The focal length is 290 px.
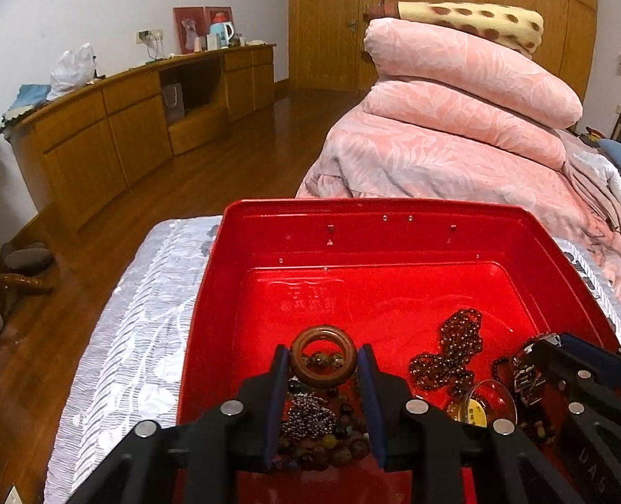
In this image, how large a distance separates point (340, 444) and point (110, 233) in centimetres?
135.1

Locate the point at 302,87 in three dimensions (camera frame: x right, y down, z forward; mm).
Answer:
(-129, -2172, 3407)

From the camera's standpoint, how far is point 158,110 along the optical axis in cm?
132.2

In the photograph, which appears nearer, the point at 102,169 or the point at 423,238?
the point at 423,238

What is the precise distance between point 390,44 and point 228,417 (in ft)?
2.732

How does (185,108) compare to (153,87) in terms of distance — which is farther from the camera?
(185,108)

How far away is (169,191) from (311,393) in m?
1.430

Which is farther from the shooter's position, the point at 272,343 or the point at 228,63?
the point at 228,63

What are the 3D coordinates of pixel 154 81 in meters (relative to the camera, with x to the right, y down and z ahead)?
(-0.840, -0.937, 1.211)

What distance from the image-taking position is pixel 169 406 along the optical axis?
151 millimetres

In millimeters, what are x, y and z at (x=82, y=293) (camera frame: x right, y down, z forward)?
(-883, 134, 868)

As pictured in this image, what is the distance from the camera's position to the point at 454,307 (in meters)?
0.210

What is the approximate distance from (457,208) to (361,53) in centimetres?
353.4

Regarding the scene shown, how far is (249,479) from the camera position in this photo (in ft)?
0.393

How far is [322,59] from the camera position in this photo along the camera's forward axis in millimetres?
3060

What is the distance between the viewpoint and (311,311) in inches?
8.33

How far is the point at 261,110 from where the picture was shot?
2422 mm

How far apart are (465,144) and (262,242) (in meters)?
0.687

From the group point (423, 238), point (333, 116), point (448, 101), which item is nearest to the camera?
point (423, 238)

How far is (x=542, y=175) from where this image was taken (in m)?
0.592

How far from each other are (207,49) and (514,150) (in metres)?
1.963

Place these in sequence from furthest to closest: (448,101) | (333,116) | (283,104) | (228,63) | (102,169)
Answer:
(283,104), (333,116), (228,63), (102,169), (448,101)

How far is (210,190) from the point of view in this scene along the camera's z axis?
1.331m
